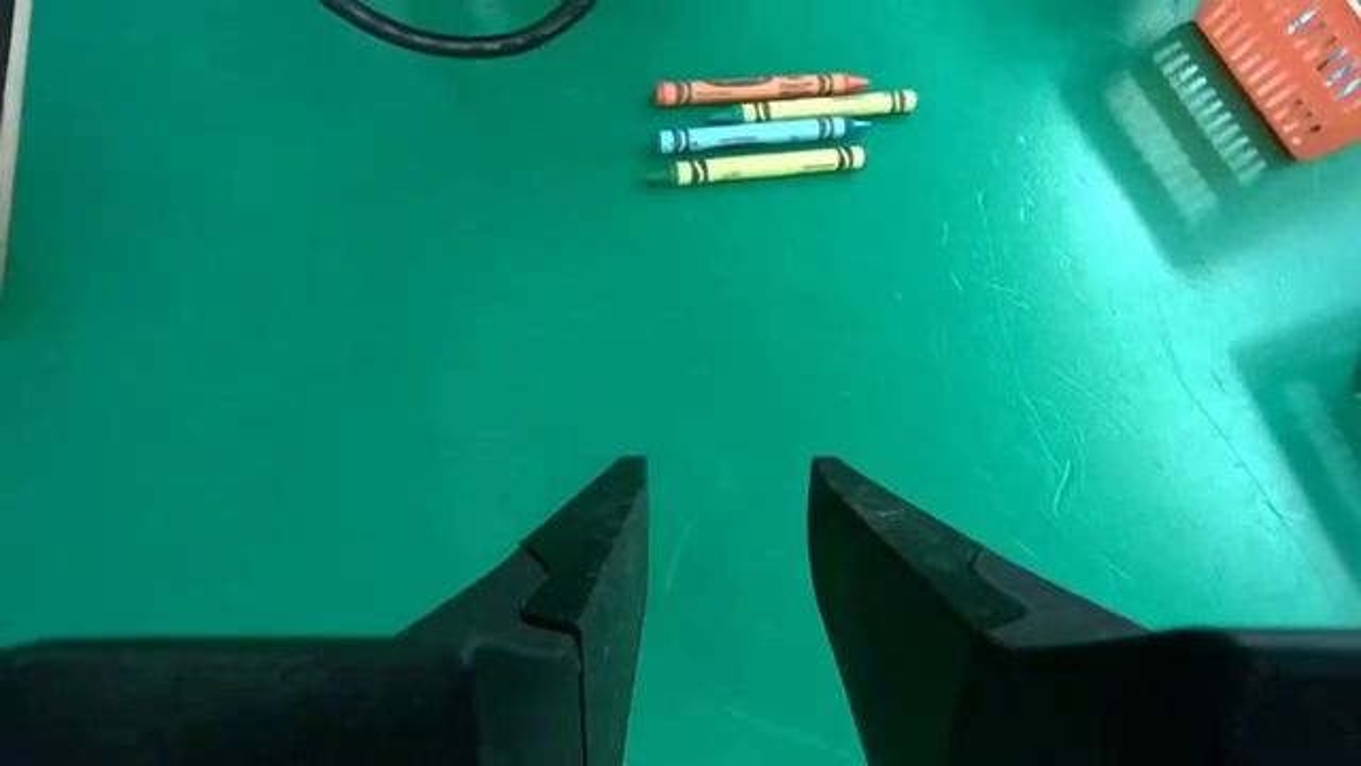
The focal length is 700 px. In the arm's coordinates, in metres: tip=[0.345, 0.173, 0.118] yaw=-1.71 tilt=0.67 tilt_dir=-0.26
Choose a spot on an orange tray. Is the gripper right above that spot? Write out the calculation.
Orange tray: pixel (1287, 41)
Spot straight below the gripper: (676, 547)
Gap right in the image ≈ 0.272 m
Gap up in the image ≈ 0.219 m
Image right, in the arm's axes = (cos(yaw), sin(yaw)) = (cos(-1.71), sin(-1.71)) = (-0.139, -0.990)
Image up, in the arm's axes = (-sin(yaw), cos(yaw)) = (0.990, -0.139)
Move = gap right * image right + gap up * image up = 0.272 * (-0.139, -0.990) + 0.219 * (0.990, -0.139) = (0.179, -0.300) m
Target = tip + move = (0.345, 0.173) + (0.179, -0.300) = (0.524, -0.127) m
Length of the move = sqrt(0.179^2 + (-0.300)^2) = 0.349 m
Lined up (within 0.02 m)? 0.349 >= 0.02, so no
